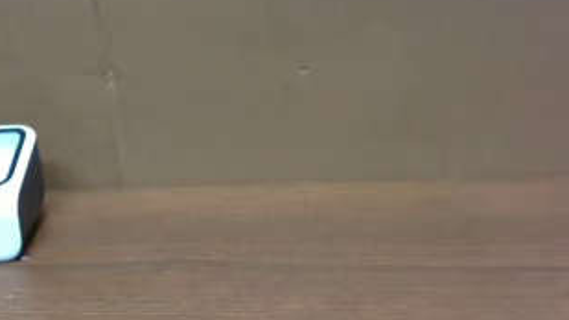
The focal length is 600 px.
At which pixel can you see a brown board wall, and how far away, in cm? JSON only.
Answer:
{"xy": [319, 13], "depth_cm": 57.3}

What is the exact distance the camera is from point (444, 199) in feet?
1.946

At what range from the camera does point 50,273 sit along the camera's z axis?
0.467 metres

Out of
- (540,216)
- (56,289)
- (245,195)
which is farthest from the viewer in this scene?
(245,195)

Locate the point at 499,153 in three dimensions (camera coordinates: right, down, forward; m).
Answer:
(0.201, -0.004, 0.625)

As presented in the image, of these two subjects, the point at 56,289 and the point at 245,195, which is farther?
the point at 245,195

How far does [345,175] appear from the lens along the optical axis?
0.631 m

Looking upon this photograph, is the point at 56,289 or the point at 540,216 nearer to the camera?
the point at 56,289

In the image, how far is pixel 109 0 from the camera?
1.845 feet

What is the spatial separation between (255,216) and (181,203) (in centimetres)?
8.0

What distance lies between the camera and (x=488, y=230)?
0.535 m

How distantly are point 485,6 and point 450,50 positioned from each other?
4.4 centimetres

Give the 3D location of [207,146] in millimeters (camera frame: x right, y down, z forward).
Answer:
(-81, -14, 616)

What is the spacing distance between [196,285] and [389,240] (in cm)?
17.0

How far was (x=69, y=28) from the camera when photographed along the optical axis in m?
0.570

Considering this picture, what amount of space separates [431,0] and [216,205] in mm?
265

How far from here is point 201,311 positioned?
0.422 metres

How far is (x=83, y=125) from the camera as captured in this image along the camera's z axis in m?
0.606
